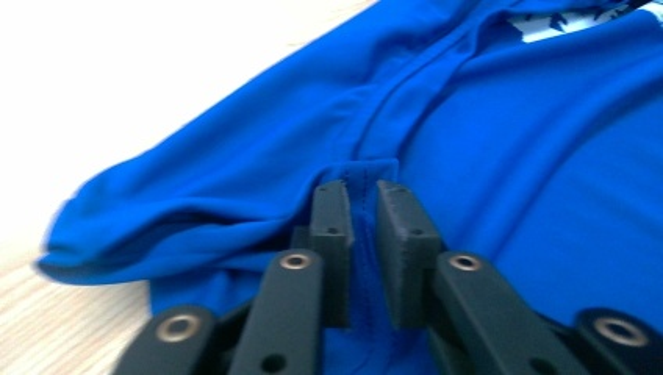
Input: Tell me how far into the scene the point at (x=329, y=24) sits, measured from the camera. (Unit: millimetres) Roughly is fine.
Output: 170
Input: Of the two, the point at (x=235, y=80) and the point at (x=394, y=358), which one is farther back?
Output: point at (x=235, y=80)
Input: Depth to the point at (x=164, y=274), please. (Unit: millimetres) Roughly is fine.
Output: 93
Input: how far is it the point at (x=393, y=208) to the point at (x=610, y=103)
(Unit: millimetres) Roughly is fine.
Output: 88
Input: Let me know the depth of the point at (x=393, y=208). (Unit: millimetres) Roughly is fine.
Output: 83
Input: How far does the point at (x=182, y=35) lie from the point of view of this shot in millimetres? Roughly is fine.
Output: 182
